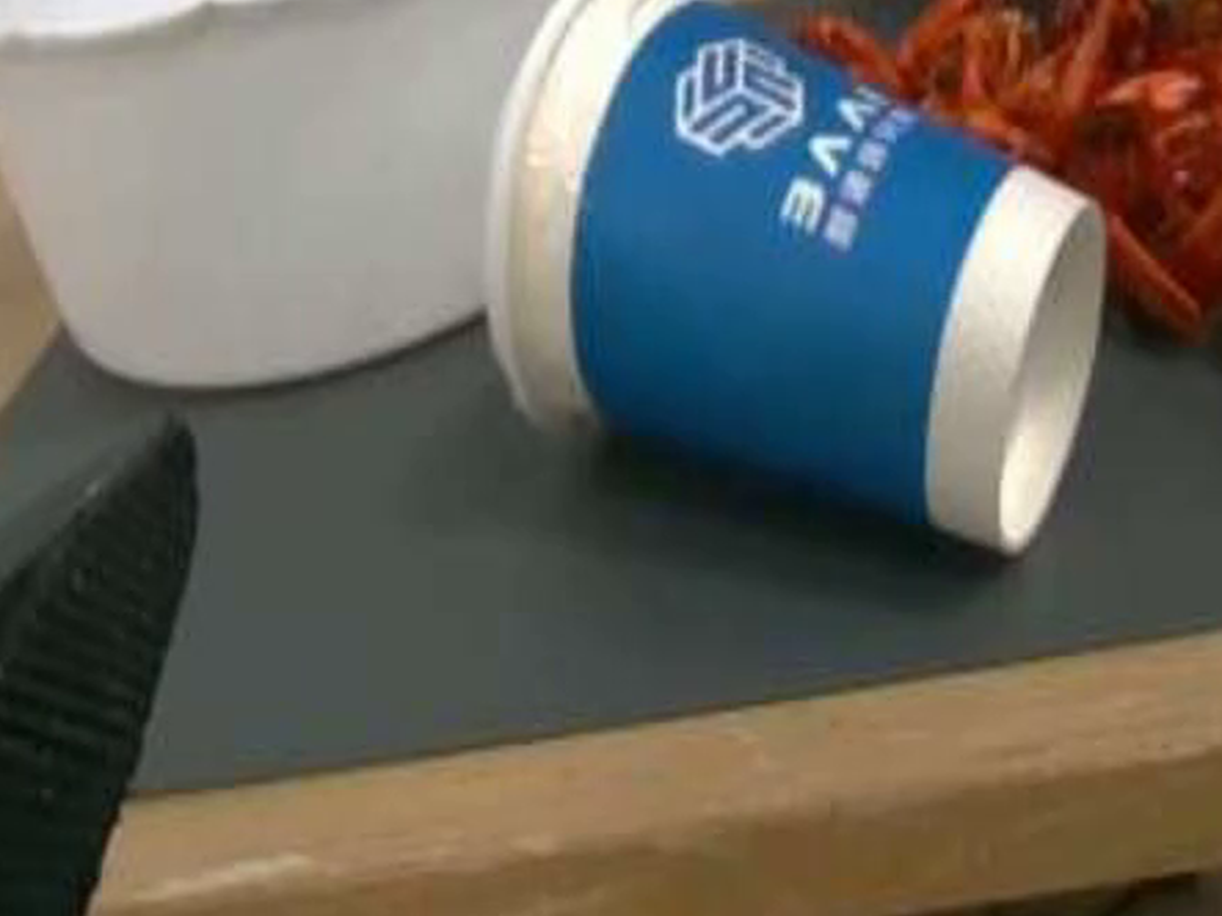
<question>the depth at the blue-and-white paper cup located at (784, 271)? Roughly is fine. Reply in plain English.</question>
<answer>From the viewpoint of this photo, the blue-and-white paper cup located at (784, 271) is 10in away.</answer>
